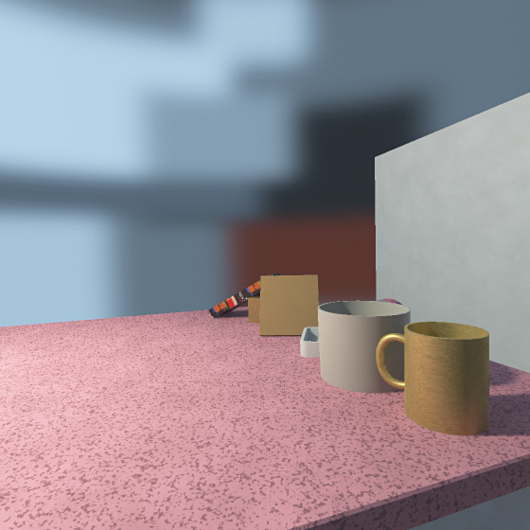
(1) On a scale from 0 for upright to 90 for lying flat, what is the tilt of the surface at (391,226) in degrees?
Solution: 0 deg
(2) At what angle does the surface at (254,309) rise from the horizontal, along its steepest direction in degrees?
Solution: 90 deg
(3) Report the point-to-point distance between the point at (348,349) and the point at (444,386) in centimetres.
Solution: 12.6 cm
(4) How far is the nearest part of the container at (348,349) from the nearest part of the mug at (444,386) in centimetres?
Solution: 0.8 cm
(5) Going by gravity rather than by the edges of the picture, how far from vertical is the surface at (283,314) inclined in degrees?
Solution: 26 deg
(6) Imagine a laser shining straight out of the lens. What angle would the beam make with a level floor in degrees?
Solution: 3 deg
